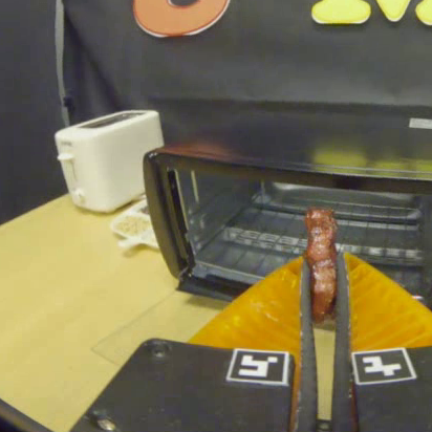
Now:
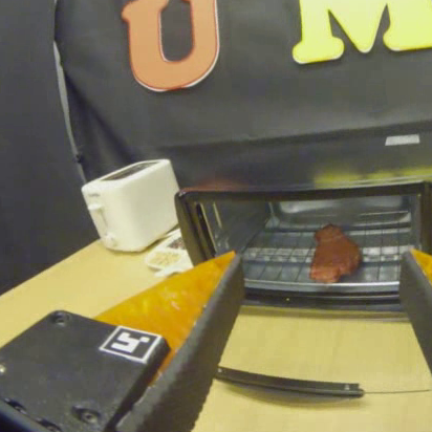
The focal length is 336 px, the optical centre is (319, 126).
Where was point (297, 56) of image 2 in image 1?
[316, 15]
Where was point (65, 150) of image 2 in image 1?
[52, 92]
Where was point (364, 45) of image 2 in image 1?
[393, 14]
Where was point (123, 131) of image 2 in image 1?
[114, 76]
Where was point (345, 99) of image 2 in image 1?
[363, 70]
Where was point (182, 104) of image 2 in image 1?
[182, 53]
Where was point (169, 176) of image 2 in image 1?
[154, 130]
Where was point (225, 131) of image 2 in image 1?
[224, 90]
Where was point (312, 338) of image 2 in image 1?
hidden
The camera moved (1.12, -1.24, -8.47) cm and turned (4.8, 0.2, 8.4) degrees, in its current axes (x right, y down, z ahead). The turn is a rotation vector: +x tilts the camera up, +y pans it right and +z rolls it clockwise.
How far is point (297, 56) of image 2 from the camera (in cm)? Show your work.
Same point in image 1: (316, 15)
Lens distortion: too large to triangulate
Estimated depth ≈ 74.5 cm
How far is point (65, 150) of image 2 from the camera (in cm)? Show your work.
Same point in image 1: (52, 92)
Lens distortion: too large to triangulate
Estimated depth ≈ 74.8 cm
